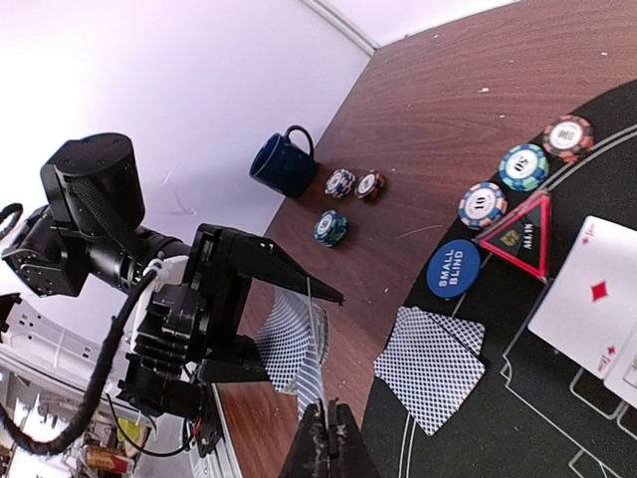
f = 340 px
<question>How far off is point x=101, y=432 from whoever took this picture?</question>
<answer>I'd estimate 848 millimetres.</answer>
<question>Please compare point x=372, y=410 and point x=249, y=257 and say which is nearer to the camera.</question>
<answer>Point x=249, y=257, I think.</answer>
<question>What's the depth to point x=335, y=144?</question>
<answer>About 561 millimetres from the camera.</answer>
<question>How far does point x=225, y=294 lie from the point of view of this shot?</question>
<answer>It's about 216 millimetres away.</answer>
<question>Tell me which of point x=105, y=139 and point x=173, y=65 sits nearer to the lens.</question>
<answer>That would be point x=105, y=139.</answer>
